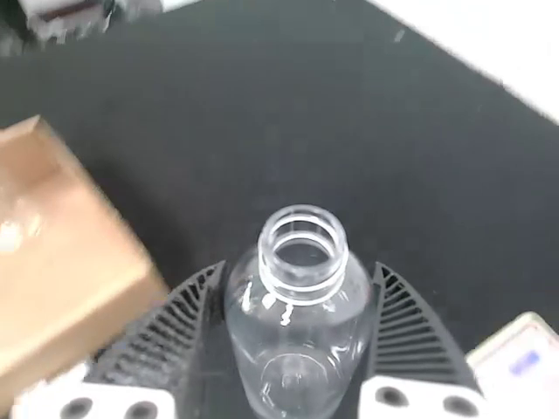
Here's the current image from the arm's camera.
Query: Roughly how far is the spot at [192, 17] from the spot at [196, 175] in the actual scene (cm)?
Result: 17.3 centimeters
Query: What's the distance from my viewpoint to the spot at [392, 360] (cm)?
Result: 8.6 centimeters
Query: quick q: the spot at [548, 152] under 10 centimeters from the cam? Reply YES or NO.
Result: NO
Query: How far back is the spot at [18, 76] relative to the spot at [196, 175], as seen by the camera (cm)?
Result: 4.7 centimeters
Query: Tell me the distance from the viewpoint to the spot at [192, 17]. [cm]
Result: 37.3 centimeters
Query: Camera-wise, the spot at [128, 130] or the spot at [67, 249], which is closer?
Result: the spot at [67, 249]
